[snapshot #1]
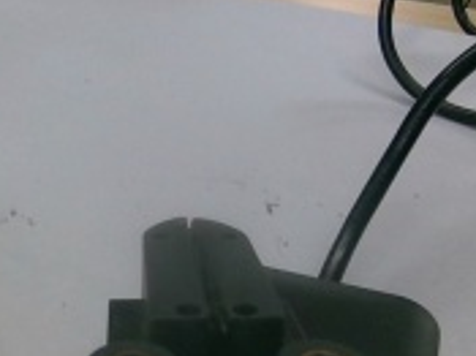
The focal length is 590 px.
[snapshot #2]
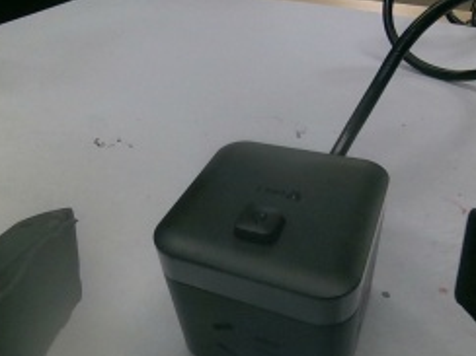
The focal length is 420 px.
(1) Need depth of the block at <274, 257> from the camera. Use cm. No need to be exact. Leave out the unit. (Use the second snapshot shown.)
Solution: 11
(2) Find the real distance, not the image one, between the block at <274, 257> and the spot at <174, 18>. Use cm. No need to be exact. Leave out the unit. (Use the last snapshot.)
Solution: 41
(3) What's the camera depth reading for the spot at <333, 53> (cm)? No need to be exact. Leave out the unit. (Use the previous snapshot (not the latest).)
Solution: 39
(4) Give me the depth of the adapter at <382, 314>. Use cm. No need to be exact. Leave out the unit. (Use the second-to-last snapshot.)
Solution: 14
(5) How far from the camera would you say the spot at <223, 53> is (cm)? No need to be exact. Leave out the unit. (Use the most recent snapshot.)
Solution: 37
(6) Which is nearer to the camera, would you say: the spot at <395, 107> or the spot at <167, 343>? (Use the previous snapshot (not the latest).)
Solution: spot at <167, 343>
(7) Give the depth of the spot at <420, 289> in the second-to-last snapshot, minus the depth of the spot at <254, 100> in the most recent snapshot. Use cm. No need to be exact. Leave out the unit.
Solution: -8
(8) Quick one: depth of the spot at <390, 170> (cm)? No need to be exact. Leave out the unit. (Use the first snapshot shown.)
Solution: 21
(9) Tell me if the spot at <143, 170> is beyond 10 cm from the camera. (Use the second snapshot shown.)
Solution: Yes.
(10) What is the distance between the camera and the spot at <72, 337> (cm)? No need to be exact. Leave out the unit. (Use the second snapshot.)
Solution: 16
